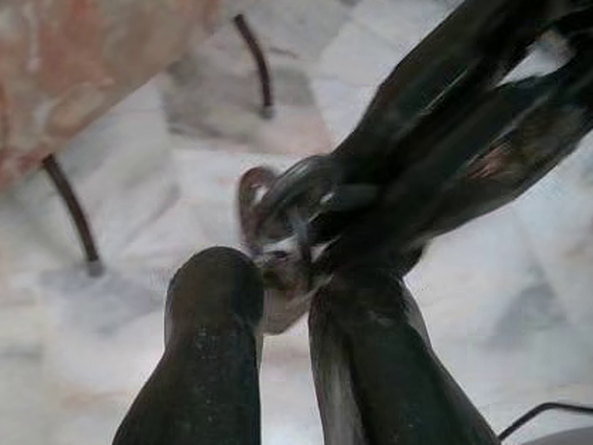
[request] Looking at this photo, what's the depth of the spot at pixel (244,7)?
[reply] Around 95.8 cm
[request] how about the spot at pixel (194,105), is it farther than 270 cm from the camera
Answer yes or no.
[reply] No
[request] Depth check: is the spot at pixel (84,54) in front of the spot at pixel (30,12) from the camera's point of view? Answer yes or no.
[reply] No
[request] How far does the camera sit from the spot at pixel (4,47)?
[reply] Around 56.9 cm
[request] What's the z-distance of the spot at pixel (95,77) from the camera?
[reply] Around 72.0 cm
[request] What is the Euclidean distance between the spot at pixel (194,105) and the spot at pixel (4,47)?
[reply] Around 59.1 cm
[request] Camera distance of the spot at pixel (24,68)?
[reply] Around 60.8 cm
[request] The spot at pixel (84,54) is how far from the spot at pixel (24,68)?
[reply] Around 8.9 cm
